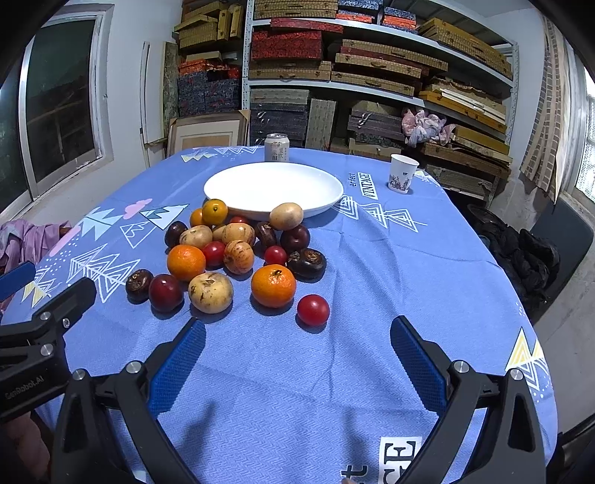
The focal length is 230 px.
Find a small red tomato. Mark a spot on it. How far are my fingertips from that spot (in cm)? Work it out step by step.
Where the fingertips would meet: at (300, 317), depth ≈ 12.9 cm
Small red tomato: at (313, 310), depth ≈ 21.0 cm
Forward = object depth − fingertip depth = 21.0 − 12.9 = 8.1 cm
Right of the fingertips ≈ 1.3 cm
Down from the fingertips ≈ 1.6 cm
Total distance = √(forward² + right² + down²) = √(8.1² + 1.3² + 1.6²) = 8.4 cm
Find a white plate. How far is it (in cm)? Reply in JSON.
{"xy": [260, 186], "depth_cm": 46.1}
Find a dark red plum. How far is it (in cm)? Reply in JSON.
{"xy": [166, 292], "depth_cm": 20.2}
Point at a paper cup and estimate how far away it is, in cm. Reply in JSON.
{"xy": [402, 173], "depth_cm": 48.2}
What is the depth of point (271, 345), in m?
0.201
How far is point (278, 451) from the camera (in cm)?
12.3
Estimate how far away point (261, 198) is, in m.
0.414
